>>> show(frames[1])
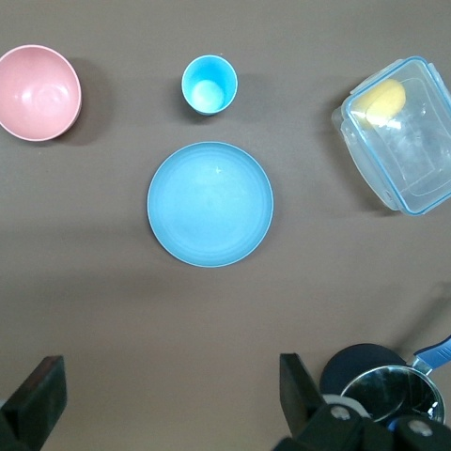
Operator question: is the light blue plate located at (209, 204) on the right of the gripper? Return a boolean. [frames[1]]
True
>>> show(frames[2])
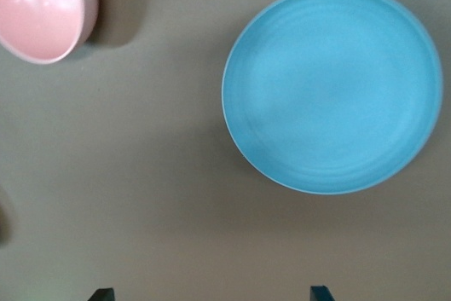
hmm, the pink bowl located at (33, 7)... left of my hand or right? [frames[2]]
In the photo, the pink bowl located at (33, 7) is found to the left of the gripper.
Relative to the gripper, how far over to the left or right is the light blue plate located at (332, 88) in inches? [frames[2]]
In the left-right direction, the light blue plate located at (332, 88) is displaced from the claw by 4 inches to the right.
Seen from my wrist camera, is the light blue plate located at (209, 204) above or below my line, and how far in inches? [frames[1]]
In the gripper frame, the vertical correction needed to align with the light blue plate located at (209, 204) is 2 inches up.
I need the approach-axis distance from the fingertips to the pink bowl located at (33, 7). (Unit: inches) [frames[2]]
The fingertips would draw even with the pink bowl located at (33, 7) after a forward move of 9 inches.
